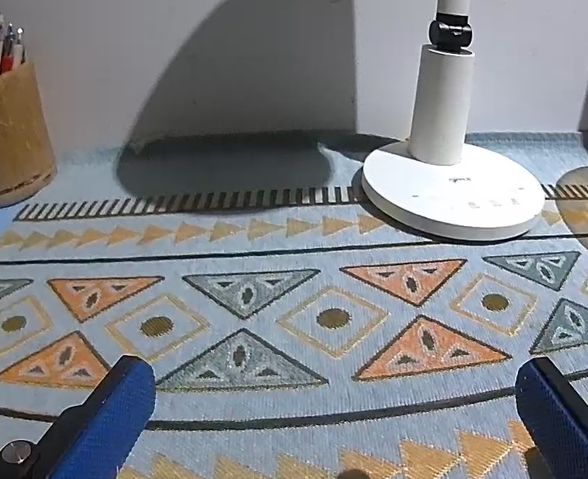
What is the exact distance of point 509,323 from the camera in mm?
225

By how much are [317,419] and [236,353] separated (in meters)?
0.06

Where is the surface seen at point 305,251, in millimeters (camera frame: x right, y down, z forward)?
(7, 8, 288)

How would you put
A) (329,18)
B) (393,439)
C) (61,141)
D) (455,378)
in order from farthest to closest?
1. (61,141)
2. (329,18)
3. (455,378)
4. (393,439)

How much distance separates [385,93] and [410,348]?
0.28 meters

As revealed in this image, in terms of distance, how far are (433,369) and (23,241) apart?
0.31 m

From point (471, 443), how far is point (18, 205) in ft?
1.32

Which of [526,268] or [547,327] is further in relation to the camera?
[526,268]

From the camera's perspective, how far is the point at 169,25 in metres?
0.36

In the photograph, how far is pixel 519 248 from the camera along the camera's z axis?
0.28 metres

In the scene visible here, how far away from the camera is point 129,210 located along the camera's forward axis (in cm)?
33.9

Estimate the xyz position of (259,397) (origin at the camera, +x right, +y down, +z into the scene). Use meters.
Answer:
(-0.017, 0.074, 0.194)

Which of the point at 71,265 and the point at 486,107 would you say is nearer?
the point at 71,265

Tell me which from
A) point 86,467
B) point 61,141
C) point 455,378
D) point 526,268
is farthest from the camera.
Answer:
point 61,141

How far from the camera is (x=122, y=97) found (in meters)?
0.39

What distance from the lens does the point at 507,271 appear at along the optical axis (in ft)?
0.86

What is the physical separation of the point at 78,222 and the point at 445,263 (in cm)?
28.0

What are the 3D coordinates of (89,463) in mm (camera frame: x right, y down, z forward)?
(-39, 42, 68)

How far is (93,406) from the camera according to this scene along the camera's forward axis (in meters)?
0.08

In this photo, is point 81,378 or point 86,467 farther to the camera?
point 81,378

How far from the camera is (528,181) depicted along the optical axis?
33.4cm

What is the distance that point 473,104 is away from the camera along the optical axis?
1.335ft

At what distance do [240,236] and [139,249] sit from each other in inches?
2.88
